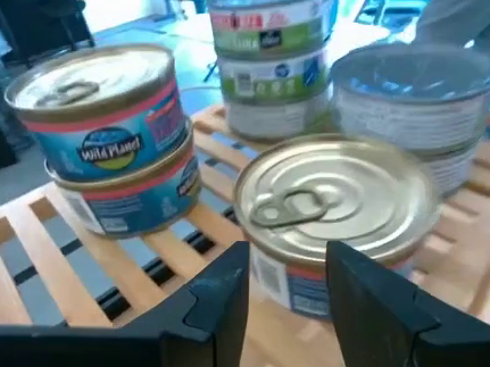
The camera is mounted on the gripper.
Please give the horizontal and the vertical move that line up the jaws with the single gold-lidded can near x=333, y=202. (Unit: meters)
Answer: right 0.023m, then up 0.000m
In the direction the gripper is pointing, how far off is the single gold-lidded can near x=333, y=202, in meters?
Answer: 0.045m
